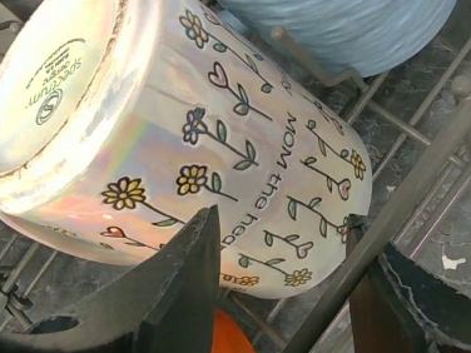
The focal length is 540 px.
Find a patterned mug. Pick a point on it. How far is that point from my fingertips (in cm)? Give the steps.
Where the fingertips would meet: pixel (283, 224), depth ≈ 15.0 cm
Patterned mug: pixel (145, 123), depth ≈ 14.5 cm
Ahead = object depth - fingertip depth = 14.5 - 15.0 = -0.5 cm
Right of the fingertips ≈ -3.7 cm
Down from the fingertips ≈ -2.8 cm
Total distance = √(ahead² + right² + down²) = √((-0.5)² + (-3.7)² + (-2.8)²) = 4.7 cm
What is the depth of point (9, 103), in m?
0.172
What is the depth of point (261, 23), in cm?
21.1
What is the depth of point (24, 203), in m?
0.155
